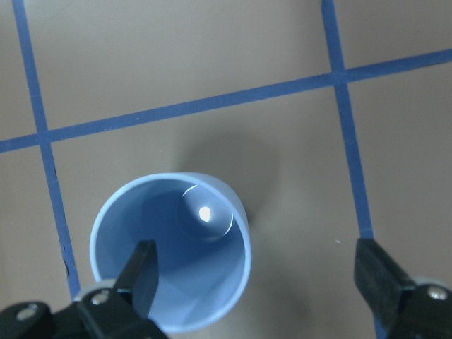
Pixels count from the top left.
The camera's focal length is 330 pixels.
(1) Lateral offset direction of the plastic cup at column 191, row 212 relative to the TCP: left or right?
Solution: left
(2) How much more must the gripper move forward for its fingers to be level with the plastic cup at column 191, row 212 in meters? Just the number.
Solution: 0.099
